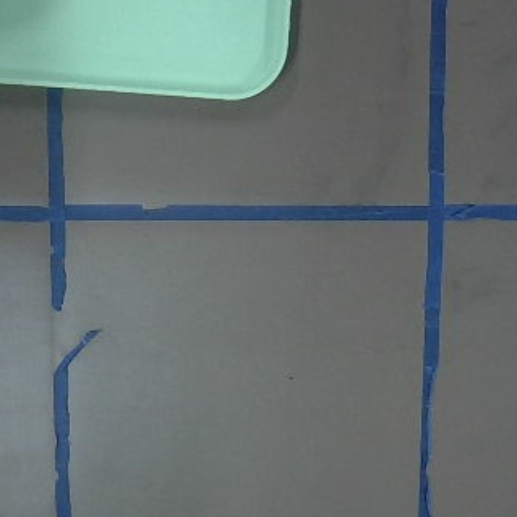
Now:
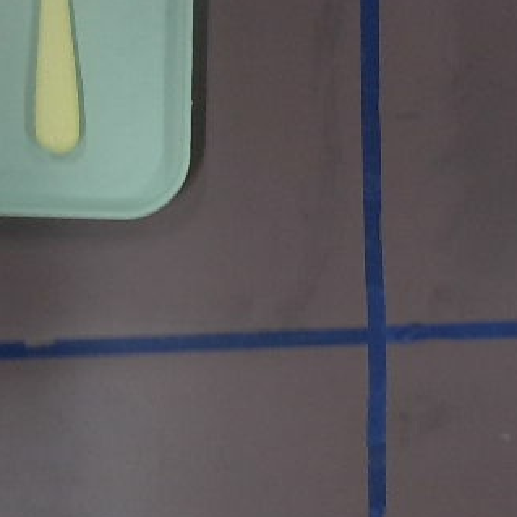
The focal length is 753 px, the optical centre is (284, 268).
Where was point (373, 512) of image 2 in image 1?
[427, 367]
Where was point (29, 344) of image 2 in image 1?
[145, 208]
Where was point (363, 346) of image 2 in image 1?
[425, 222]
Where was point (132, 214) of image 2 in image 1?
[235, 96]
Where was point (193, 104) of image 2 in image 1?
[291, 9]
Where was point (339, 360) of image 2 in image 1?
[404, 233]
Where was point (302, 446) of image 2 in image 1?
[369, 306]
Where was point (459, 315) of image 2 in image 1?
[508, 198]
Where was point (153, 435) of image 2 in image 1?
[244, 290]
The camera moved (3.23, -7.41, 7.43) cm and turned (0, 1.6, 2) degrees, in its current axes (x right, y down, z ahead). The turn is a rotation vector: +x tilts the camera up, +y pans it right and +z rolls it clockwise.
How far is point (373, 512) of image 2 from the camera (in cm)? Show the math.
In image 1: (427, 367)
Lens distortion: small
Without the rotation = (427, 367) rotated by (0, -1.6, -2) degrees = (409, 362)
Parallax in y = 362 - 512 = -150 px
Pixels from centre = 362 - 268 = 94 px
Depth = (focal length * move down - pixels from centre * move ahead) / parallax = (753 * (-7.41) - 94 * 7.43) / (-150) = (-5579.73 - 698.42) / (-150) = -6278.15 / (-150) = 41.9 cm
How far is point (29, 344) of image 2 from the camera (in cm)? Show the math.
In image 1: (145, 208)
Lens distortion: small
Without the rotation = (145, 208) rotated by (0, -1.6, -2) degrees = (121, 213)
Parallax in y = 213 - 344 = -131 px
Pixels from centre = 213 - 268 = -55 px
Depth = (focal length * move down - pixels from centre * move ahead) / parallax = (753 * (-7.41) - (-55) * 7.43) / (-131) = (-5579.73 - (-408.65)) / (-131) = -5171.08 / (-131) = 39.5 cm
